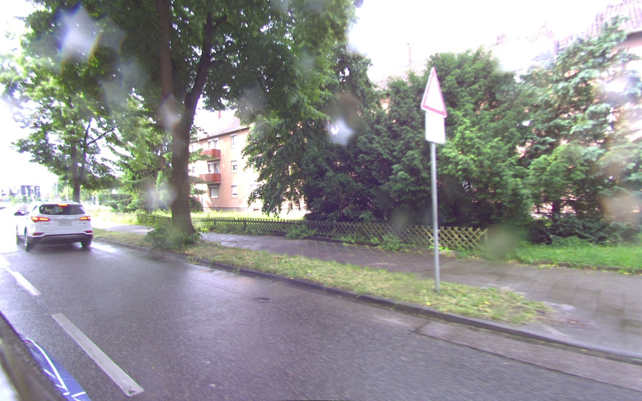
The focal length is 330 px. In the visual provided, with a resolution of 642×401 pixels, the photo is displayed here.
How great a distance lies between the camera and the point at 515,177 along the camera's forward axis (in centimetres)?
779

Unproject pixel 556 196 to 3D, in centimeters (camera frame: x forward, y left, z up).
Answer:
(888, -641, 7)

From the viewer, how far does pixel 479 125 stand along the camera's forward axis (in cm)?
911

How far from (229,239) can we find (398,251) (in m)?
6.73

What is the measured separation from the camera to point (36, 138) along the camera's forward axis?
18.7 m

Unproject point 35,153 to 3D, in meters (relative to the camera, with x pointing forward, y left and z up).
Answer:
(18.05, 15.20, 2.41)

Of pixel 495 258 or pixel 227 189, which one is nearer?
pixel 495 258

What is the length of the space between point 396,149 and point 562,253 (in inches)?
204

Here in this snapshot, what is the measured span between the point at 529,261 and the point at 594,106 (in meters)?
6.48

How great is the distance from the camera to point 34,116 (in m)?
18.5

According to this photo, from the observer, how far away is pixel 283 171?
54.7ft

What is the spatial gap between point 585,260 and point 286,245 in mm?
7894

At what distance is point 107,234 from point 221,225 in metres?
5.82

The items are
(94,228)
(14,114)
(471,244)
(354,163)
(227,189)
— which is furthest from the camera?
(227,189)

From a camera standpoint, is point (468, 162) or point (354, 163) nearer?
point (468, 162)

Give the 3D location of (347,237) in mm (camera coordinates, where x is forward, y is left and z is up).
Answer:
(11575, -1086, -1291)

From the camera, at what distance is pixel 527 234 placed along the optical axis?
32.3 ft

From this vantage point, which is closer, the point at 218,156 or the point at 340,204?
the point at 340,204

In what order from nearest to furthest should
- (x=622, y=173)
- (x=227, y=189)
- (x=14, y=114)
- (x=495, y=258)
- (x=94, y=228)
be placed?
(x=495, y=258), (x=622, y=173), (x=94, y=228), (x=14, y=114), (x=227, y=189)

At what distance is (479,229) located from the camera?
1028cm

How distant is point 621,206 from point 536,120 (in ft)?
10.1

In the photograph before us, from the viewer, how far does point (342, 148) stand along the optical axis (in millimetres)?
13446

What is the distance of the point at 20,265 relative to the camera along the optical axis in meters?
8.37
